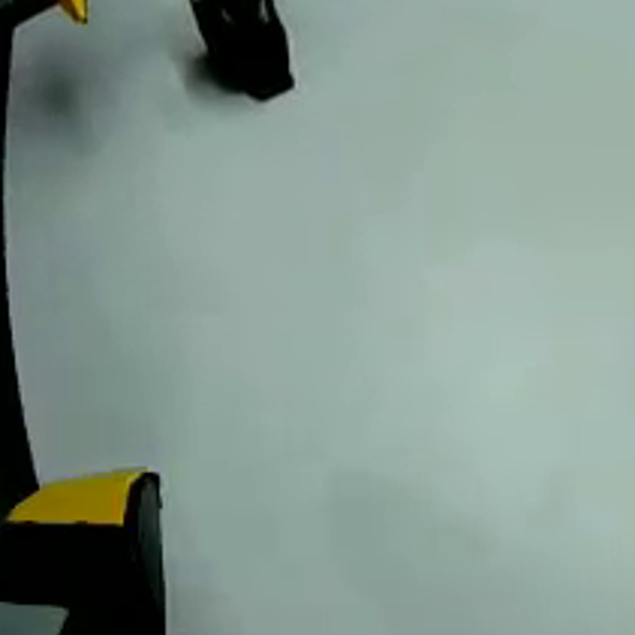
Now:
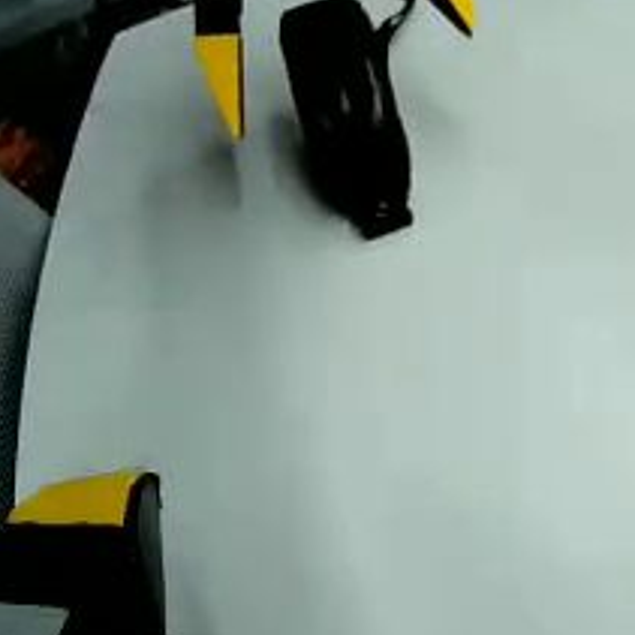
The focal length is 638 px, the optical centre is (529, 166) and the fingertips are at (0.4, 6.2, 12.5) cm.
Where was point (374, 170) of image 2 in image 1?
[261, 62]
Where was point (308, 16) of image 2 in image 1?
out of view
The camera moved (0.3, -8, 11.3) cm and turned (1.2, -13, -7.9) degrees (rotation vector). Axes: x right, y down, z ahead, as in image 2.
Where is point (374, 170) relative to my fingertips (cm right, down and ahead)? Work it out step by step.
In image 1: (261, 62)
Lens distortion: too large to triangulate
Estimated depth ≈ 29.2 cm
Right of the camera = (x - centre x) * depth / focal length = (374 - 529) * 29.2 / 638 = -7.1 cm
Down from the camera = (y - centre y) * depth / focal length = (170 - 166) * 29.2 / 638 = 0.2 cm
Offset = (right, down, depth) - fingertips = (-7.1, 0.2, 29.2) - (0.4, 6.2, 12.5) = (-7.5, -6.0, 16.7) cm
If I closed now, would that point be between the fingertips? no
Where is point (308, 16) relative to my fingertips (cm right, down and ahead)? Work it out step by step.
In image 1: out of view, so can't triangulate
Estimated depth ≈ 29.9 cm
Right of the camera ≈ -11.0 cm
Down from the camera ≈ -7.5 cm
Offset = (right, down, depth) - fingertips = (-11.0, -7.5, 29.9) - (0.4, 6.2, 12.5) = (-11.4, -13.7, 17.4) cm
If I closed now, would that point be between the fingertips? no
